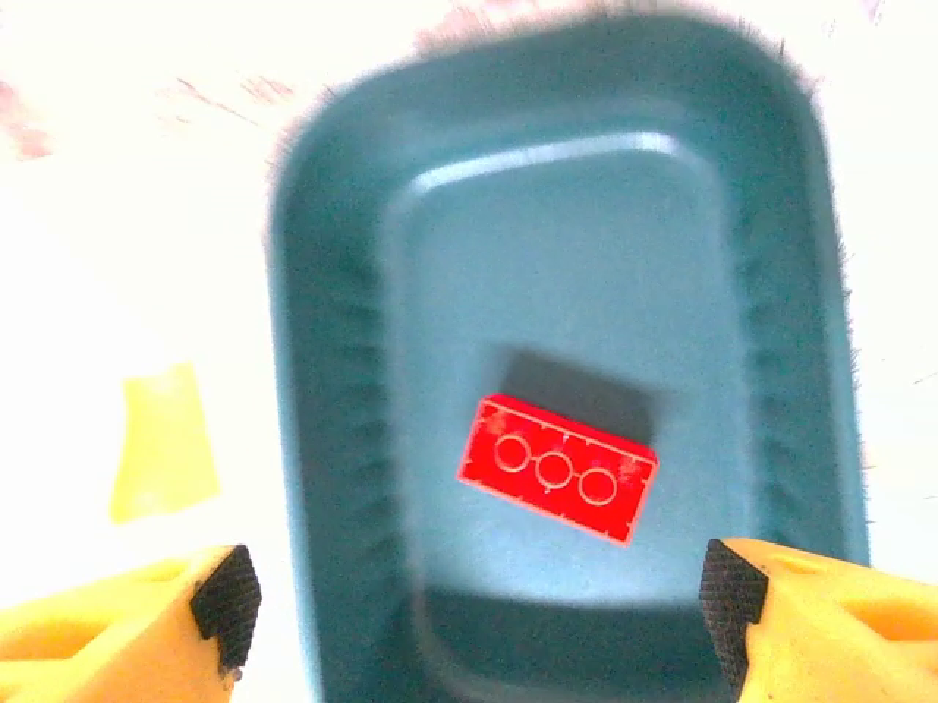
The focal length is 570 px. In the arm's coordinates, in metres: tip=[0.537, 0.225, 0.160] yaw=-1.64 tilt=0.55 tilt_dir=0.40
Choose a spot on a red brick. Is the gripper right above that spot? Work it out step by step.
Red brick: at (557, 469)
Where the gripper would land: (561, 464)
Gap right in the picture ≈ -0.001 m
Gap up in the picture ≈ -0.002 m
Picture right, in the arm's axes = (cos(yaw), sin(yaw)) = (cos(-1.64), sin(-1.64)) = (-0.069, -0.998)
Picture up, in the arm's axes = (-sin(yaw), cos(yaw)) = (0.998, -0.069)
Move = gap right × picture right + gap up × picture up = -0.001 × (-0.069, -0.998) + (-0.002) × (0.998, -0.069) = (-0.002, 0.001) m
Goal = tip + move = (0.537, 0.225) + (-0.002, 0.001) = (0.535, 0.226) m
Length of the move = √((-0.002)² + 0.001²) = 0.002 m
Lined up (within 0.02 m)? 0.002 < 0.02, so yes
